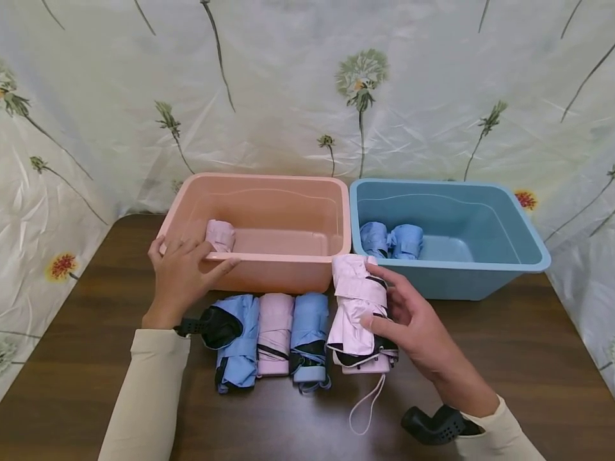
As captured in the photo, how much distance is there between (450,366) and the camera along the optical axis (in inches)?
12.80

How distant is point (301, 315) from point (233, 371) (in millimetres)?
150

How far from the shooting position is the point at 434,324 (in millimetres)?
350

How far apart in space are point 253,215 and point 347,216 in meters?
0.248

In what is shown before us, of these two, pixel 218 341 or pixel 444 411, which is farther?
pixel 218 341

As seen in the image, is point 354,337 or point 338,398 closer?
point 354,337

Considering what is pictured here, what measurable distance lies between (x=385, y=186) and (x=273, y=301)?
332 millimetres

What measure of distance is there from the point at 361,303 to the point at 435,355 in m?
0.096

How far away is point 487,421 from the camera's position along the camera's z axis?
319 mm

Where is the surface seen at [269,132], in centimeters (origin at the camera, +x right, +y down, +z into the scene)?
(-7.2, -20.8, 60.9)

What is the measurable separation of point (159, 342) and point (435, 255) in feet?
1.951

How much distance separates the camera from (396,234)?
69.0 centimetres

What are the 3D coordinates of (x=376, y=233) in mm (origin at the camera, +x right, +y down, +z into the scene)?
(150, 8, 683)

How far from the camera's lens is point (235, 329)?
1.725 feet

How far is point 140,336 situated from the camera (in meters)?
0.415

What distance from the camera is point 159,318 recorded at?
432 millimetres

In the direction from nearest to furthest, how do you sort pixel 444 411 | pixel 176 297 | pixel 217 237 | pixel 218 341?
pixel 444 411 → pixel 176 297 → pixel 218 341 → pixel 217 237

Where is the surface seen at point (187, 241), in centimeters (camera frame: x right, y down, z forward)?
(-18.9, 1.9, 50.4)

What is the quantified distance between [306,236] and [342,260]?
320mm

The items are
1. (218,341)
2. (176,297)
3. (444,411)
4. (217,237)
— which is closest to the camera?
(444,411)

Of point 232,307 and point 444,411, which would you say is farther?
point 232,307

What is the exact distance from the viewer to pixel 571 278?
625 millimetres

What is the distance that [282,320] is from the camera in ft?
1.838
